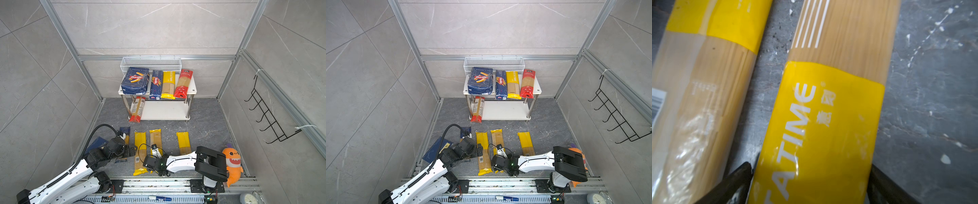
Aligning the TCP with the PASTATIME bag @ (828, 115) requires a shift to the right.
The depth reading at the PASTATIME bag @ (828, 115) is 75 millimetres.
